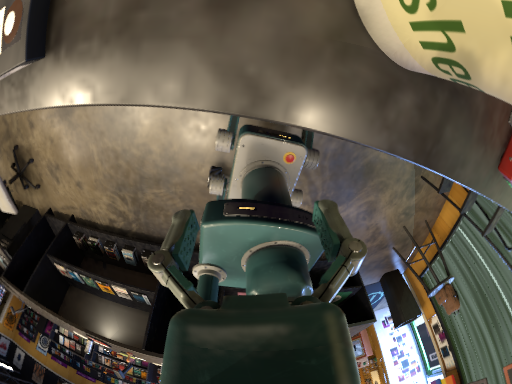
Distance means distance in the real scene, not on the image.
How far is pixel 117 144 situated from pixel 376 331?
4.953 m

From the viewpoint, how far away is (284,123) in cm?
13.5

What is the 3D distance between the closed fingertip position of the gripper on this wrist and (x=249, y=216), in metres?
0.282

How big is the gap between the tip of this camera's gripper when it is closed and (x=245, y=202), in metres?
0.314

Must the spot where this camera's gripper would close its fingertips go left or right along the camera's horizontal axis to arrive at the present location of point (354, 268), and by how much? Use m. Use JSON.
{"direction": "right", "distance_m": 0.047}

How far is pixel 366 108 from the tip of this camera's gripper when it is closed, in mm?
113

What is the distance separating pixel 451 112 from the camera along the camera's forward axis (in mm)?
121

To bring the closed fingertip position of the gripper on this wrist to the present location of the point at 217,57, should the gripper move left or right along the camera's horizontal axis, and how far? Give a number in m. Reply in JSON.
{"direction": "left", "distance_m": 0.023}

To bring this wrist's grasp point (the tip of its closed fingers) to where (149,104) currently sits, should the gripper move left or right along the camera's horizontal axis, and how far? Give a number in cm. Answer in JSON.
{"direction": "left", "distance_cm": 7.5}

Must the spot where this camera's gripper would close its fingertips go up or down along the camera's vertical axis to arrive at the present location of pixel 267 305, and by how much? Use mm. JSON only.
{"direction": "down", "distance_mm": 23}

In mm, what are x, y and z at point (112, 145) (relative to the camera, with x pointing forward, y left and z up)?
(1105, 969, 314)

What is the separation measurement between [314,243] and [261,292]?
0.528 ft

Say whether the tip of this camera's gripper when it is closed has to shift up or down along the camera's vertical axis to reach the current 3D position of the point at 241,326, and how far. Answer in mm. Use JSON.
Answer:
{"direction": "down", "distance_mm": 25}

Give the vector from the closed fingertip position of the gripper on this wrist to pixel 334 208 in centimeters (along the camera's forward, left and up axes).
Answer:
(-1.4, -4.4, 0.4)

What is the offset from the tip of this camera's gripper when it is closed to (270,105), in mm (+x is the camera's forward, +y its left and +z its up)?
(8, -11, 71)

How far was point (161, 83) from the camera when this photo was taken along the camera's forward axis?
0.113 metres

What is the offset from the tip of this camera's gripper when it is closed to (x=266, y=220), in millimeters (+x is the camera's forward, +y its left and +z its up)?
(278, -22, -43)

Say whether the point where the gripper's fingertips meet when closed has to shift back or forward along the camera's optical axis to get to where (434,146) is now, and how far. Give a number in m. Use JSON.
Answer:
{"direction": "forward", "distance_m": 0.024}

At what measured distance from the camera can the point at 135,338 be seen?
3.927 feet

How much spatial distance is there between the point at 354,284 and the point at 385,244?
0.581 m
